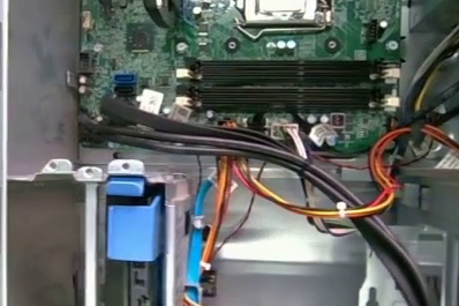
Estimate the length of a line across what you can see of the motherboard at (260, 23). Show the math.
Physical size ≈ 24.5 cm
Opposite edges: (82, 18), (399, 27)
Size in the image = √((399 - 82)² + (27 - 18)²) = 317 px
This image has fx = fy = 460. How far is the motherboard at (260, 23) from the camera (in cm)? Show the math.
Depth = focal length × physical size / size in the image = 460 × 24.5 / 317 = 35.6 cm
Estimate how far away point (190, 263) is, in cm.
29.7
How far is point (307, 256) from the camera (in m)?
0.371
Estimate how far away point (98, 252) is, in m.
0.228
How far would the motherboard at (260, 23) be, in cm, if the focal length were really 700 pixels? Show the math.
Depth = focal length × physical size / size in the image = 700 × 24.5 / 317 = 54.1 cm
